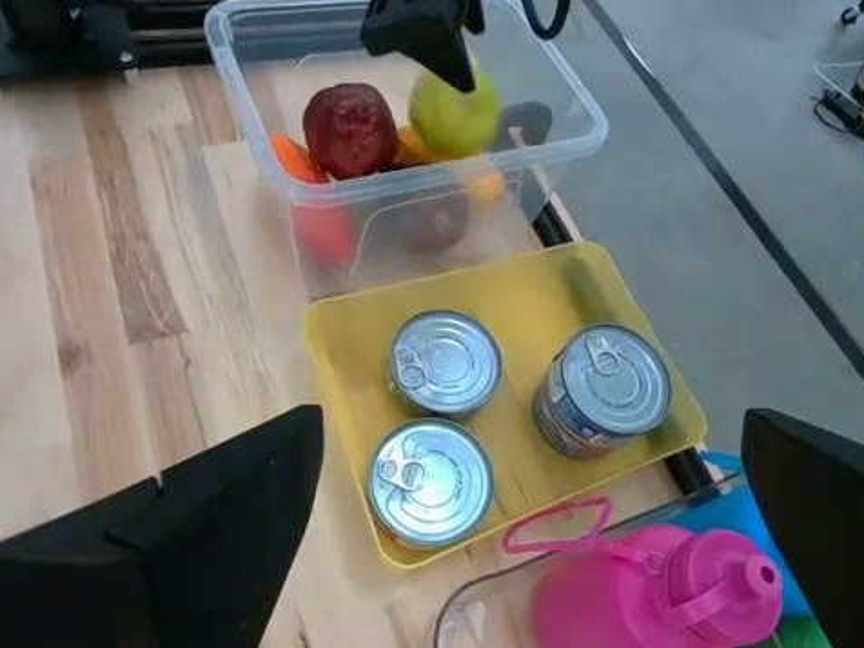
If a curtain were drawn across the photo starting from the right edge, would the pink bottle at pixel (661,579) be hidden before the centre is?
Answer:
yes
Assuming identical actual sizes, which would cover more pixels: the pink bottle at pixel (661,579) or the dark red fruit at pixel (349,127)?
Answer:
the pink bottle
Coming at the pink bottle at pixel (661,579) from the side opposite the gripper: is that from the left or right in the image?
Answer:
right
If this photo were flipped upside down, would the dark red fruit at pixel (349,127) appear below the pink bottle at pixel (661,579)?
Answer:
yes
